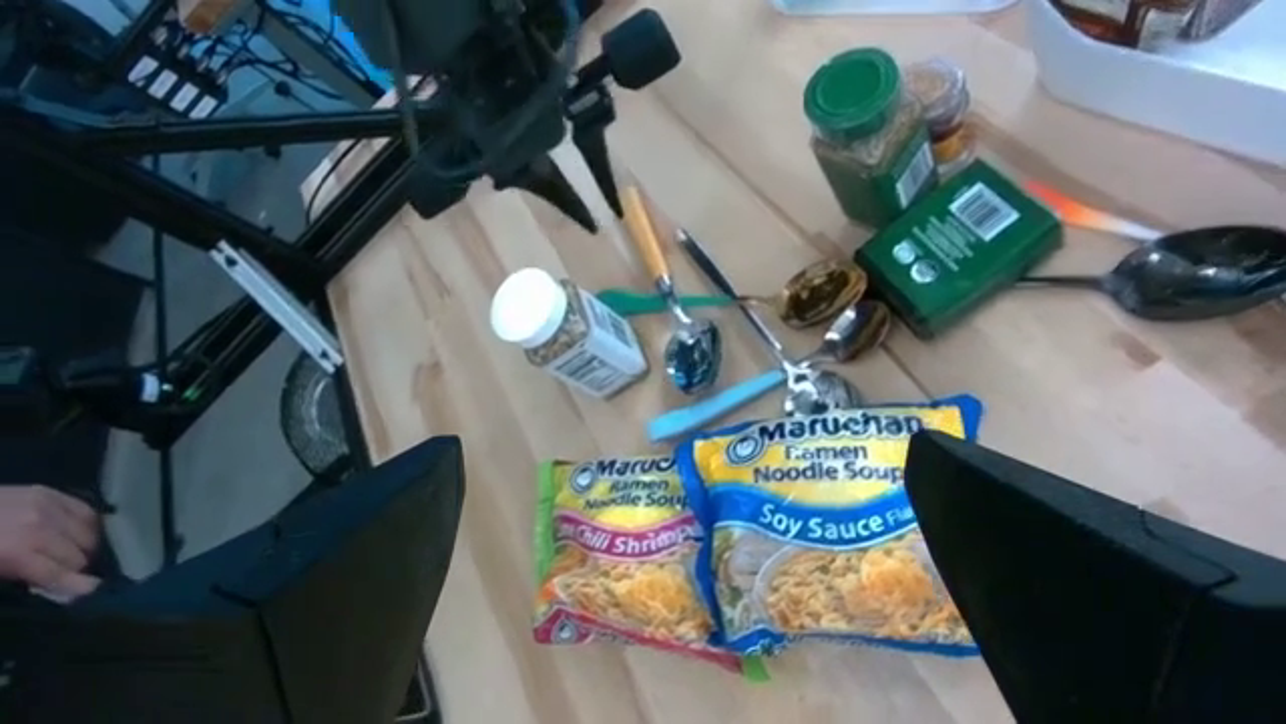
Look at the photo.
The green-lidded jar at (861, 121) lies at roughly 29.4 cm from the camera.
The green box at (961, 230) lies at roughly 32.8 cm from the camera.
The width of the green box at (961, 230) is 8.2 cm.
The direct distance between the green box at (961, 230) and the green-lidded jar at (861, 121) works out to 8.2 cm.
